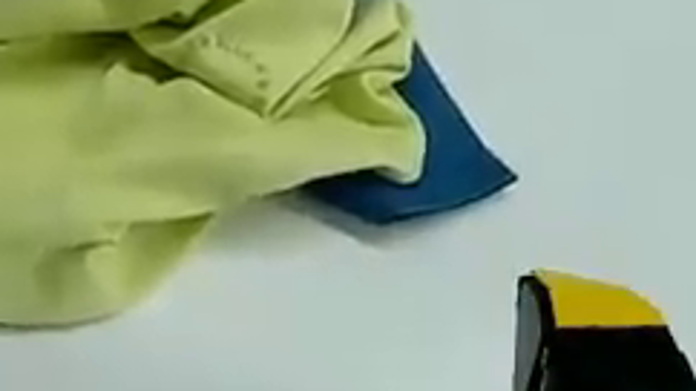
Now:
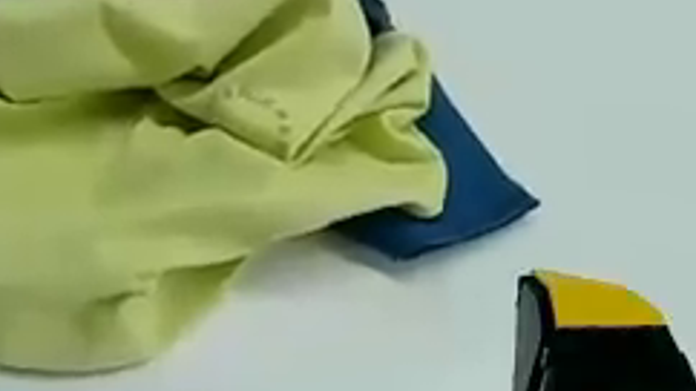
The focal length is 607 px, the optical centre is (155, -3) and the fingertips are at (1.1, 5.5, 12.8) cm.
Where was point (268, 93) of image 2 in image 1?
[247, 45]
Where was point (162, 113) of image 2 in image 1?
[136, 60]
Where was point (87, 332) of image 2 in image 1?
[52, 282]
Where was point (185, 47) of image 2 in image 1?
out of view
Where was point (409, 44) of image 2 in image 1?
[392, 6]
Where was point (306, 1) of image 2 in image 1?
out of view
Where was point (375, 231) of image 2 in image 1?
[349, 194]
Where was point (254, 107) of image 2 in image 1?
[232, 59]
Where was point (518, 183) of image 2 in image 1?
[497, 156]
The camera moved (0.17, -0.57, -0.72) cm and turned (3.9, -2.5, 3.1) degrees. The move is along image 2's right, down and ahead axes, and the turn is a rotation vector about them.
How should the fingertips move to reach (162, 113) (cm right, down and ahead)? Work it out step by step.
In image 1: (136, 60)
Lens distortion: small
Corrected for the turn = (136, 60) rotated by (-3.9, 2.5, -3.1) degrees = (167, 102)
Parallax in y = 102 − 113 = -11 px
Pixels from centre = 102 − (-3) = 105 px
Depth = (focal length × move down − pixels from centre × move ahead) / parallax = (607 × (-0.57) − 105 × (-0.72)) / (-11) = (-345.99 − (-75.6)) / (-11) = -270.39 / (-11) = 24.6 cm
Right of the camera = (x − centre x) × depth / focal length = (162 − 155) × 24.6 / 607 = 0.3 cm
Down from the camera = (y − centre y) × depth / focal length = (113 − (-3)) × 24.6 / 607 = 4.7 cm
From the fingertips = (right, down, depth) − fingertips = (0.3, 4.7, 24.6) − (1.1, 5.5, 12.8) = (-0.8, -0.8, 11.8) cm
Between the fingers? no
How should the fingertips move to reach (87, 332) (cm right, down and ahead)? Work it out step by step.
In image 1: (52, 282)
Lens distortion: too large to triangulate
Depth ≈ 16.7 cm
Right of the camera ≈ -2.1 cm
Down from the camera ≈ 10.4 cm
From the fingertips = (right, down, depth) − fingertips = (-2.1, 10.4, 16.7) − (1.1, 5.5, 12.8) = (-3.2, 4.9, 3.9) cm
Between the fingers? no
